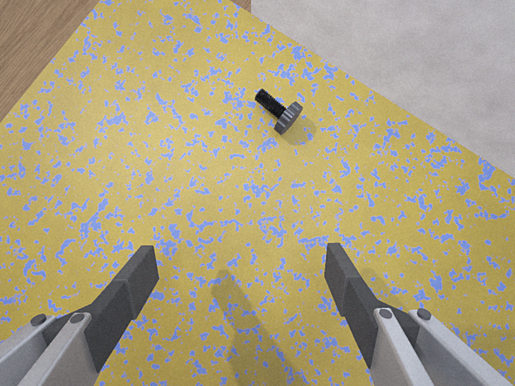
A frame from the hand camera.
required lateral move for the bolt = Right
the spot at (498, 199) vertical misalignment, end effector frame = Up: 1.5 cm
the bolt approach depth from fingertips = 8.1 cm
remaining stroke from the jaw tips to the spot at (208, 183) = 7.4 cm
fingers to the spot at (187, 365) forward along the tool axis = 1.2 cm
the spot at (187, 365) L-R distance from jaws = Left: 4.7 cm
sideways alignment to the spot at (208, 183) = Left: 3.3 cm
